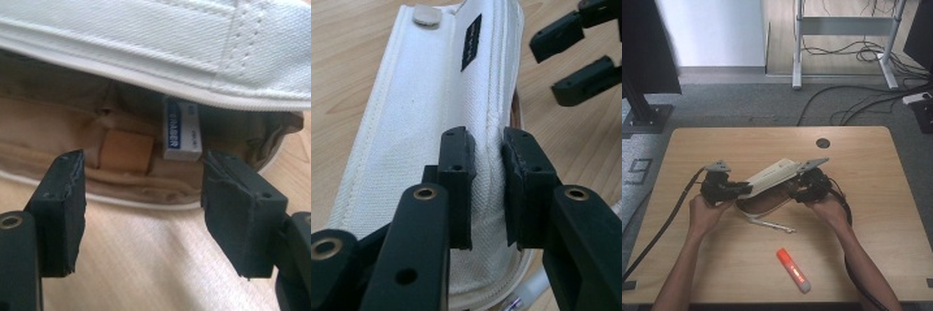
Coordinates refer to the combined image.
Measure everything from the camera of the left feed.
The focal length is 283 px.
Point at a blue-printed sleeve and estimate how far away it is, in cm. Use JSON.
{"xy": [181, 130], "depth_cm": 15.8}
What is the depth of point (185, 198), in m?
0.15
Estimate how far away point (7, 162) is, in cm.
16.6
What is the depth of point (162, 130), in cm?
16.5
